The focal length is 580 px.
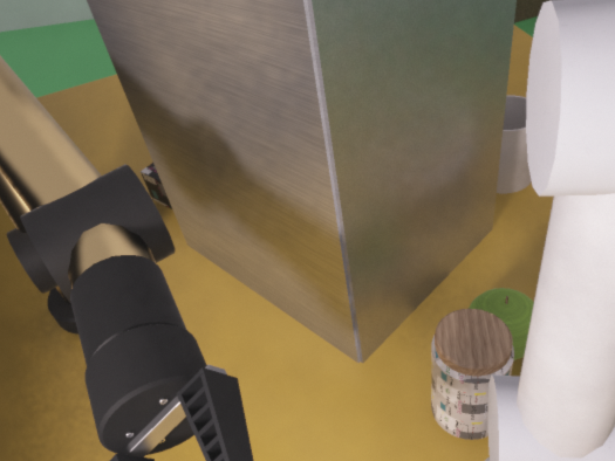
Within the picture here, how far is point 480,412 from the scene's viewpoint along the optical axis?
0.560m

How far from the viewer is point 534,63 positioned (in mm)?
273

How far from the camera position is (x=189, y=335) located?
395 millimetres

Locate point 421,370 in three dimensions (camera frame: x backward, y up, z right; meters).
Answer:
(-0.671, -0.162, 0.130)

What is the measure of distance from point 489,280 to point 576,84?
22.22 inches

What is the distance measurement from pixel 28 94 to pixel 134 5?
0.133 metres

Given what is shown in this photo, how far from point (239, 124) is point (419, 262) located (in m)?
0.277

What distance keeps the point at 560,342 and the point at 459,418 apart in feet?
0.906

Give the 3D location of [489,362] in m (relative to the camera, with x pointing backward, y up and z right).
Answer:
(-0.516, -0.116, 0.159)

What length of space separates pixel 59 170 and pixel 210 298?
35.0 centimetres

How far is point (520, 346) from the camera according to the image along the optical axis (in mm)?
622

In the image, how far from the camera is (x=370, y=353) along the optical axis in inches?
27.28

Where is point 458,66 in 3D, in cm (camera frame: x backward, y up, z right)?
(-56.8, 15.7, 14.4)

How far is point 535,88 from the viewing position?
26.9 cm

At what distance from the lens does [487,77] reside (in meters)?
0.621

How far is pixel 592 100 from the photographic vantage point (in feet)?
0.709

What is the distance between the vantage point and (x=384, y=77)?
48.8cm
